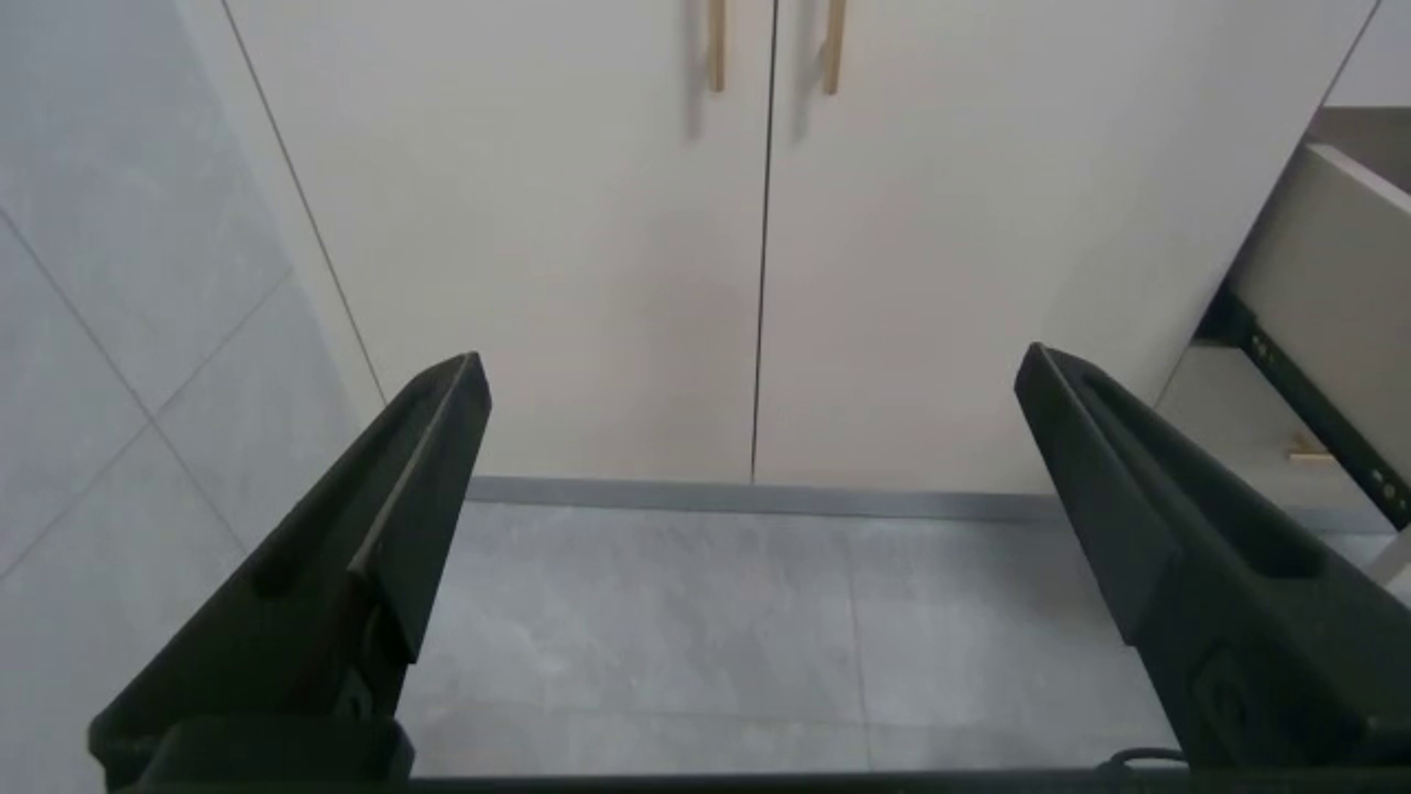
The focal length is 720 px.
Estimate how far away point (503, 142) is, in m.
0.601
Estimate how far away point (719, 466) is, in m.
0.867
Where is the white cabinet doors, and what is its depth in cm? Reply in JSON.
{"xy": [552, 219], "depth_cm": 64.8}
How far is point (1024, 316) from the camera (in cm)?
69.4
